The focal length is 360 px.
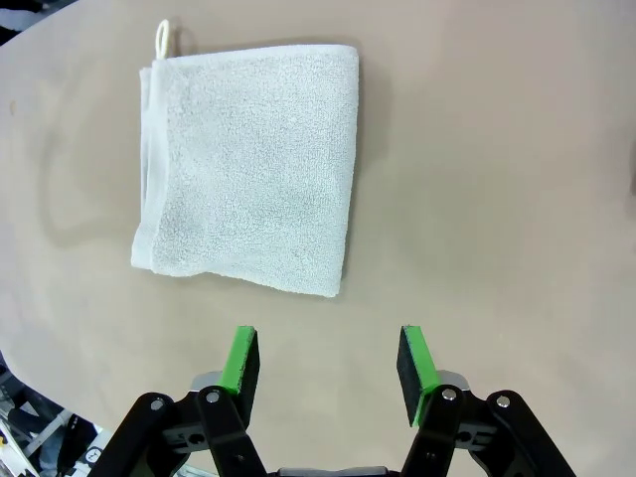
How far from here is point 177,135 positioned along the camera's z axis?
277 millimetres

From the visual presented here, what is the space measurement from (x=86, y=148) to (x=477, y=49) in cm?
36.4

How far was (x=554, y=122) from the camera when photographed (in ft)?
0.689

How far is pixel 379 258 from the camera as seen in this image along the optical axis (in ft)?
0.894

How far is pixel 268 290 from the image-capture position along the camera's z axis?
0.303 metres

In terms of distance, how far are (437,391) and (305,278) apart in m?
0.187

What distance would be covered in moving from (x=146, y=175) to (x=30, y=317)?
370 mm

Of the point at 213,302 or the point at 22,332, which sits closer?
the point at 213,302

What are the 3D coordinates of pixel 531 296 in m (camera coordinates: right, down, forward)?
(0.168, 0.039, 0.253)

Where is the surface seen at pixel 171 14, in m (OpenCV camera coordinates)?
(-0.129, -0.202, 0.245)

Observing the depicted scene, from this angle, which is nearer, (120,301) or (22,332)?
(120,301)

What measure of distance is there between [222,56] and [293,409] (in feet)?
1.096

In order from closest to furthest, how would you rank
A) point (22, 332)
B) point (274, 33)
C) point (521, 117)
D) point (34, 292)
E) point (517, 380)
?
point (521, 117) < point (274, 33) < point (517, 380) < point (34, 292) < point (22, 332)

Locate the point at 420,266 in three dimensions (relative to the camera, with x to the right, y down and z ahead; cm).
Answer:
(7.6, 1.4, 26.7)

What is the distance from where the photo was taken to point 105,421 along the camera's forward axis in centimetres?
45.7

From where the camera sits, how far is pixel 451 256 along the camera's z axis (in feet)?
0.849

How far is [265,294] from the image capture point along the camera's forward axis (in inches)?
12.03

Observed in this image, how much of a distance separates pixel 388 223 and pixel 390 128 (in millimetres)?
69

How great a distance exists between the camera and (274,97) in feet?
0.821

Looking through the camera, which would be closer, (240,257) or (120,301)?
(240,257)

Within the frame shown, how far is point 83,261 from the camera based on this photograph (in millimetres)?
352

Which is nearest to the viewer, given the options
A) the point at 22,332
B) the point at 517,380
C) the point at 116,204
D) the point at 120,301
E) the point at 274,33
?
the point at 274,33

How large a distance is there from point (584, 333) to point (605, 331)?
0.94 inches
